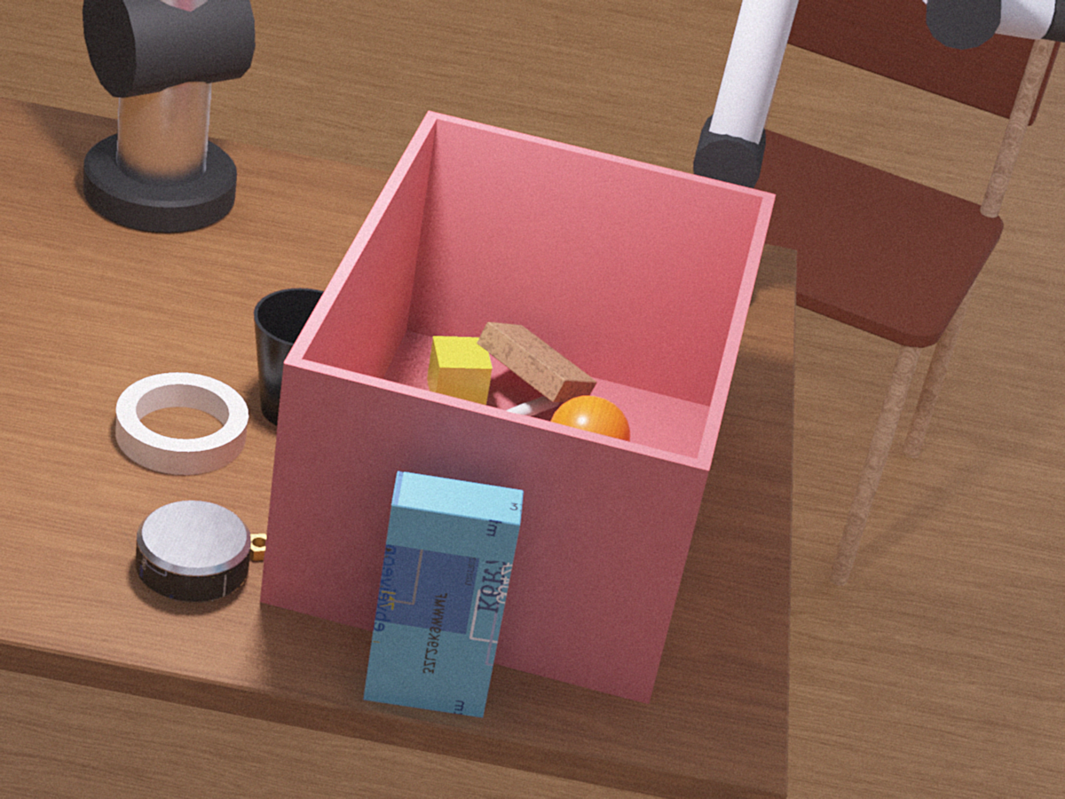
Query: The can at pixel (193, 551) is how far from the camera?
Result: Approximately 153 cm.
Query: Depth to the block at pixel (459, 368), please.
Result: It's 175 cm away.
Query: Between point (564, 589) and the box at pixel (535, 362), what's closest to the camera?
Result: The nearer one is point (564, 589).
Query: Which of point (951, 375) and point (990, 45) is at the front, depth-wise?
Result: I'd say point (990, 45).
Query: Am I right that point (722, 242) is closer to the camera than point (624, 149), or not? (Y/N)
Result: Y
Query: If you measured from the camera, would point (622, 427) or point (783, 88) be closer?
Result: Looks like point (622, 427).
Query: What's the 3D distance the box at pixel (535, 362) to point (990, 45)?
Result: Roughly 148 cm in a straight line.
